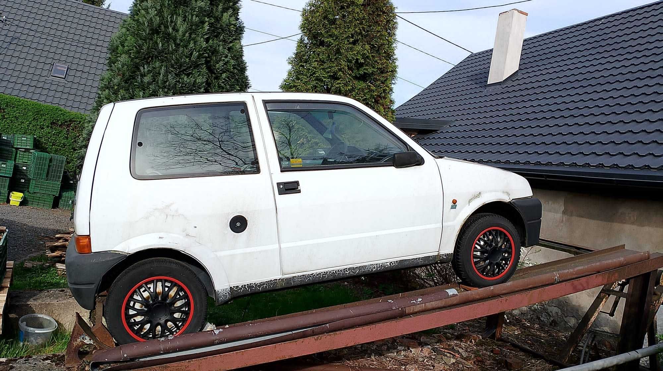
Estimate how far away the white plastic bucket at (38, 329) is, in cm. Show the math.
Edges: (18, 326), (57, 326)
Real size ≈ 36.3 cm
Size in pixels = 57 − 18 = 39 px
Focal length ≈ 500 px
Distance = focal length × real size / size in pixels = 500 × 36.3 / 39 = 465.4 cm
